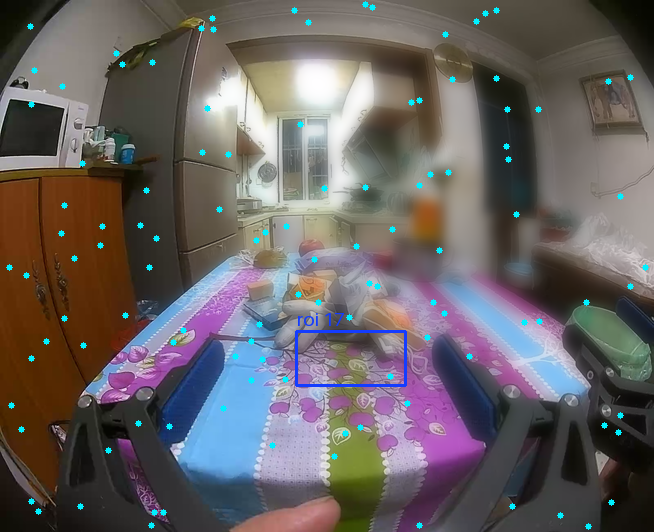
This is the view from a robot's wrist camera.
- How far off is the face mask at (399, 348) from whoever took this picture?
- The depth is 30.6 cm.
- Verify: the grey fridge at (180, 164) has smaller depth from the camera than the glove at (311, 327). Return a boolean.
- False
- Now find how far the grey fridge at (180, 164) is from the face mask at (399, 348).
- ~93.9 cm
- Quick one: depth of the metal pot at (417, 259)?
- It's about 60.1 cm away.
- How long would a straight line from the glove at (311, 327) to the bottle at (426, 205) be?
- They're about 58.7 cm apart.
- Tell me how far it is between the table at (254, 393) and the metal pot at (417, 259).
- The distance is about 49.8 cm.
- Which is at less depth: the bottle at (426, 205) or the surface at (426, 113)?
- The bottle at (426, 205) is the nearer one.
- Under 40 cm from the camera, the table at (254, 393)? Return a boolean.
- True
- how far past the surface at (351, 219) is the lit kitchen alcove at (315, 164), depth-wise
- Looks like 166.7 cm.
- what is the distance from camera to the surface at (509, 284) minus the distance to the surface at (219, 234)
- Estimated 28.8 cm.
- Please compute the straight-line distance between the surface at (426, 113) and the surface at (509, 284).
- They're about 138.4 cm apart.
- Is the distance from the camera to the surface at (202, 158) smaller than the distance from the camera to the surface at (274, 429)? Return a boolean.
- False
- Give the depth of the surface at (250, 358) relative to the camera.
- Estimated at 31.2 cm.
